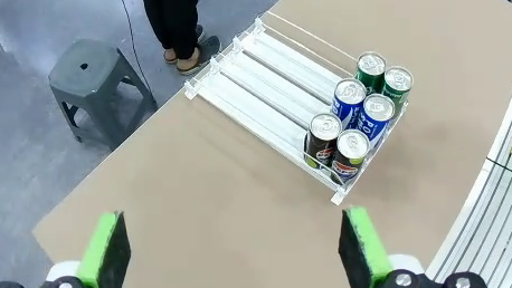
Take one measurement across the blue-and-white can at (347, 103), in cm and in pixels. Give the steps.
Physical size ≈ 4.8 cm
Edge pixels: (333, 100), (362, 107)
Apparent size = √((362 − 333)² + (107 − 100)²) = 30 px
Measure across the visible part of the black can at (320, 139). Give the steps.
Physical size ≈ 4.6 cm
Edge pixels: (307, 135), (334, 145)
Apparent size = √((334 − 307)² + (145 − 135)²) = 29 px
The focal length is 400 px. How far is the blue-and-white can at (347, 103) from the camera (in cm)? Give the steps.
Depth = focal length × physical size ÷ apparent size = 400 × 4.8 ÷ 30 = 64.0 cm
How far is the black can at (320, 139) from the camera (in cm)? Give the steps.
Depth = focal length × physical size ÷ apparent size = 400 × 4.6 ÷ 29 = 63.4 cm
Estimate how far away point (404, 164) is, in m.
0.702
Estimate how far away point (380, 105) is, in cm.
61.2
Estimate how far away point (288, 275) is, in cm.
61.0
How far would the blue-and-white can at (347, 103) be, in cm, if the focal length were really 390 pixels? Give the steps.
Depth = focal length × physical size ÷ apparent size = 390 × 4.8 ÷ 30 = 62.4 cm
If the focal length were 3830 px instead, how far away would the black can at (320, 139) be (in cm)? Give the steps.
Depth = focal length × physical size ÷ apparent size = 3830 × 4.6 ÷ 29 = 607.5 cm
